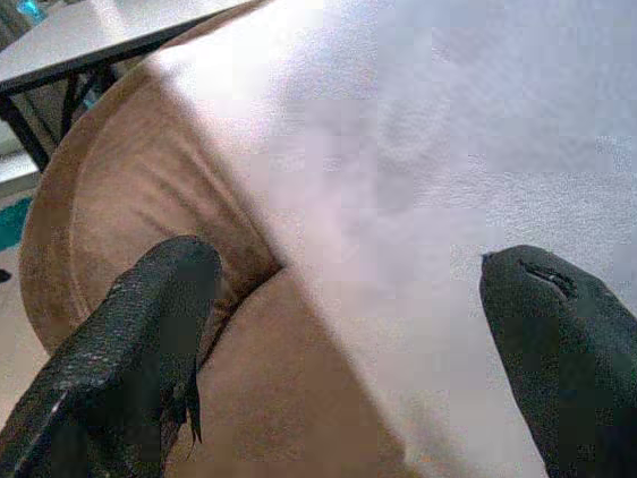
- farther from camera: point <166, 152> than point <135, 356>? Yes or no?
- yes
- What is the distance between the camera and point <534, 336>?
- 8.2 cm
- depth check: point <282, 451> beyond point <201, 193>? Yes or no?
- no
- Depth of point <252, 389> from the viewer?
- 59.4 cm
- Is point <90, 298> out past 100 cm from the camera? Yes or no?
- no
